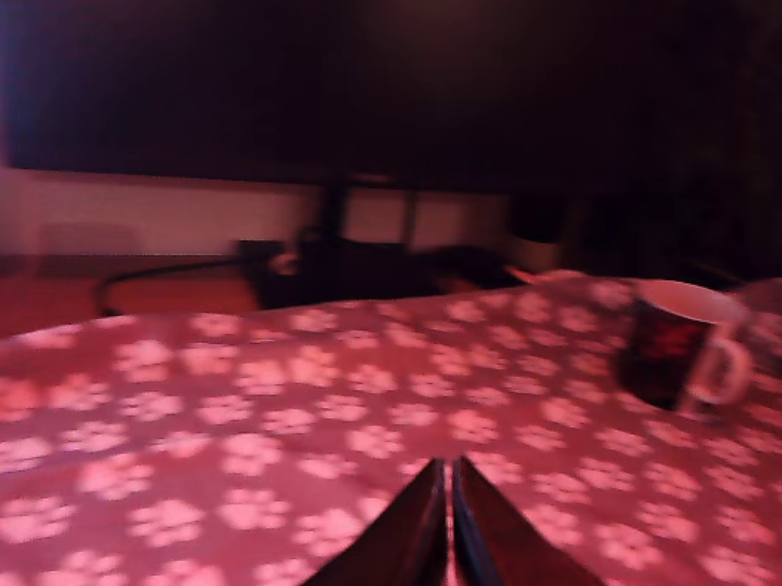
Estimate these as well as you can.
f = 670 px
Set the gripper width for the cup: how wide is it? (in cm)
8.5
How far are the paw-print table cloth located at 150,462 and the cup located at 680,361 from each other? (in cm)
36.5
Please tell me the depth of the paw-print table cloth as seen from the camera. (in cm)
36.9
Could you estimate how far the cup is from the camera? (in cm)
49.4
